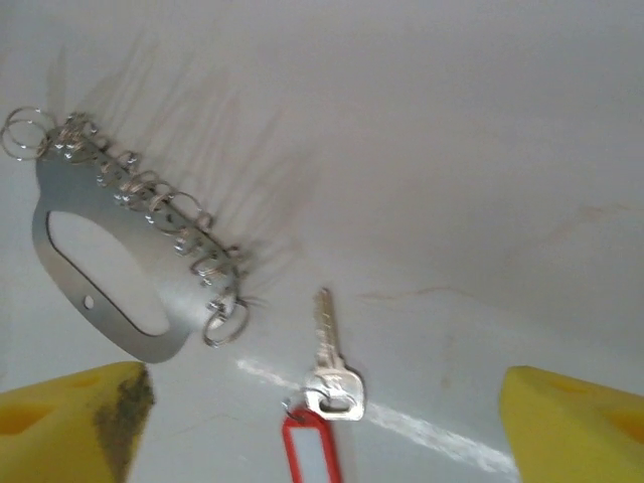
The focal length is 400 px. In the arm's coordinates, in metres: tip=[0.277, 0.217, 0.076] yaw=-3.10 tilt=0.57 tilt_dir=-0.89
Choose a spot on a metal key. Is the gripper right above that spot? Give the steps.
Metal key: at (336, 394)
Where the gripper would land: (384, 325)
Offset right in the picture ≈ -0.019 m
Offset up in the picture ≈ -0.030 m
Picture right, in the arm's axes = (cos(yaw), sin(yaw)) = (cos(-3.10), sin(-3.10)) = (-0.999, -0.042)
Picture up, in the arm's axes = (-sin(yaw), cos(yaw)) = (0.042, -0.999)
Move = offset right × picture right + offset up × picture up = -0.019 × (-0.999, -0.042) + (-0.030) × (0.042, -0.999) = (0.018, 0.031) m
New position = tip + move = (0.277, 0.217) + (0.018, 0.031) = (0.295, 0.248) m
Distance to move = √(0.018² + 0.031²) = 0.036 m
Lined up (within 0.02 m)? 0.036 ≥ 0.02, so no
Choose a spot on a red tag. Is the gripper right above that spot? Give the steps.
Red tag: at (307, 433)
Where the gripper would land: (384, 325)
Offset right in the picture ≈ -0.031 m
Offset up in the picture ≈ -0.048 m
Picture right, in the arm's axes = (cos(yaw), sin(yaw)) = (cos(-3.10), sin(-3.10)) = (-0.999, -0.042)
Picture up, in the arm's axes = (-sin(yaw), cos(yaw)) = (0.042, -0.999)
Move = offset right × picture right + offset up × picture up = -0.031 × (-0.999, -0.042) + (-0.048) × (0.042, -0.999) = (0.029, 0.049) m
New position = tip + move = (0.277, 0.217) + (0.029, 0.049) = (0.306, 0.266) m
Distance to move = √(0.029² + 0.049²) = 0.057 m
Lined up (within 0.02 m)? 0.057 ≥ 0.02, so no
